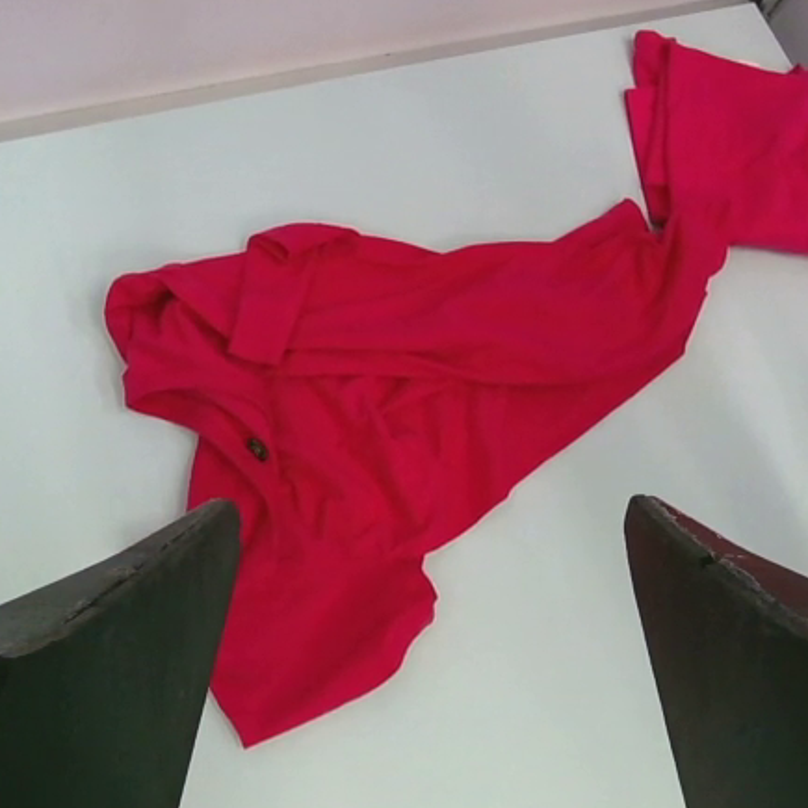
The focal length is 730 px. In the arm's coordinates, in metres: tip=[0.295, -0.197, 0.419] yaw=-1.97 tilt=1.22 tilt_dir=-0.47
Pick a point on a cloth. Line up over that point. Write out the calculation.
Cloth: pixel (368, 387)
Spot straight below the gripper: (333, 631)
Offset right in the picture: about 0.019 m
Offset up in the picture: about 0.186 m
Picture right, in the arm's axes = (cos(yaw), sin(yaw)) = (cos(-1.97), sin(-1.97)) = (-0.389, -0.921)
Picture up, in the arm's axes = (-sin(yaw), cos(yaw)) = (0.921, -0.389)
Move = offset right * picture right + offset up * picture up = 0.019 * (-0.389, -0.921) + 0.186 * (0.921, -0.389) = (0.164, -0.090) m
New position = tip + move = (0.295, -0.197) + (0.164, -0.090) = (0.459, -0.287) m
Distance to move = sqrt(0.164^2 + (-0.090)^2) = 0.187 m
Lined up before the move (within 0.02 m)? 0.187 >= 0.02, so no
